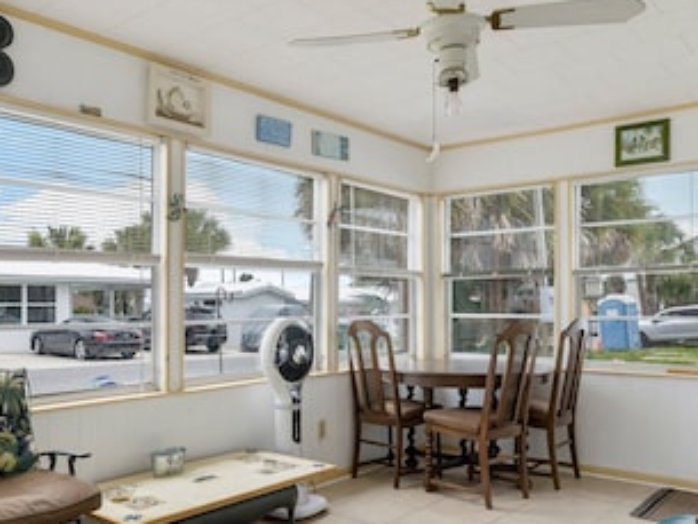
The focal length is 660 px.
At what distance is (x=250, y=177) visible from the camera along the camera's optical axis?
433cm

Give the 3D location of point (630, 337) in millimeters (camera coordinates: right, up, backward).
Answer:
(2044, -577, -5056)

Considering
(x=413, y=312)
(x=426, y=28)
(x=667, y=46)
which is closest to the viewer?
(x=426, y=28)

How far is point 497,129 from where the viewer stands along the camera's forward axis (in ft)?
17.6

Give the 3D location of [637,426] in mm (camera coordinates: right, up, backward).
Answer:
(2038, -1197, -4868)

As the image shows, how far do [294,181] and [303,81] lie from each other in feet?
2.56

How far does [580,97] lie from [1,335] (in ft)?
12.6

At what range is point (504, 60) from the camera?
3900mm

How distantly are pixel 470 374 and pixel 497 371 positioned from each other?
24 centimetres

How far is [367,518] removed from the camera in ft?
12.7

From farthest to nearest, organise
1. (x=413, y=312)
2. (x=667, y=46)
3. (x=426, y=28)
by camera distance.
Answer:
1. (x=413, y=312)
2. (x=667, y=46)
3. (x=426, y=28)

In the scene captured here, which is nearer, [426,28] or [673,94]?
[426,28]

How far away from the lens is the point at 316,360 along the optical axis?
4794 millimetres

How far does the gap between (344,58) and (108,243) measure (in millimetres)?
1665

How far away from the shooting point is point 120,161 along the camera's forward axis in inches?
139

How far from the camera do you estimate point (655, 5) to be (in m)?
3.30

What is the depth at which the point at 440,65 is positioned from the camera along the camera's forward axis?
283cm

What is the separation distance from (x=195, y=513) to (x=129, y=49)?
243 cm

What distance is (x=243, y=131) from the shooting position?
165 inches

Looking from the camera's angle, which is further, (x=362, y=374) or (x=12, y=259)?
(x=362, y=374)

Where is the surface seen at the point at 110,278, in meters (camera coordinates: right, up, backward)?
(-1.29, -0.09, -3.42)

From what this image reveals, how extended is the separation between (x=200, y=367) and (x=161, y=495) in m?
0.99

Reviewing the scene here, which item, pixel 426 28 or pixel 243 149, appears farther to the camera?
pixel 243 149
